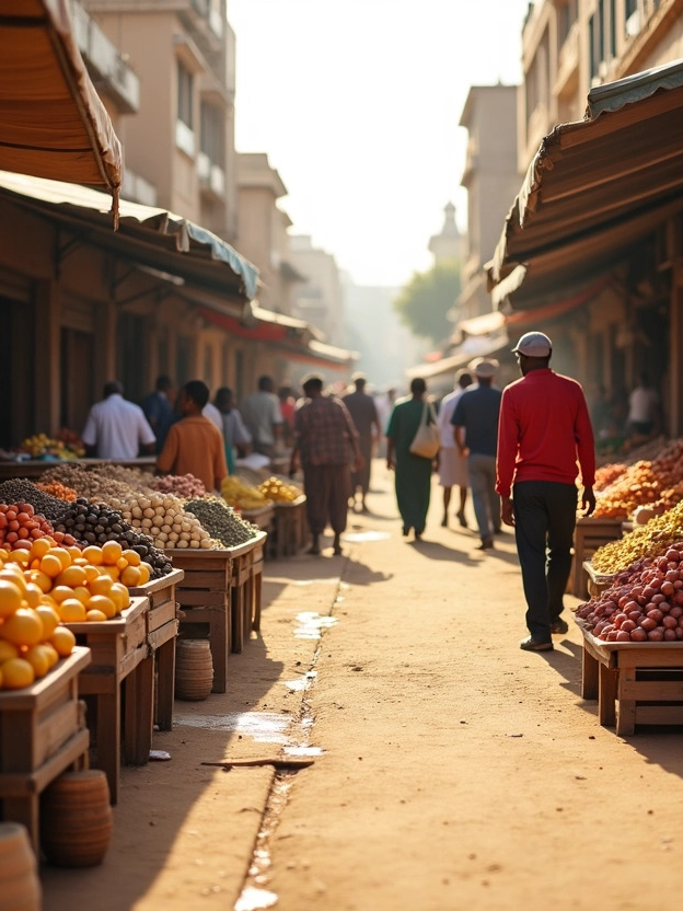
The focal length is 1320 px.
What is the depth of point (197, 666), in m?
7.39
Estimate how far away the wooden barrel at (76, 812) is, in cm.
441.8
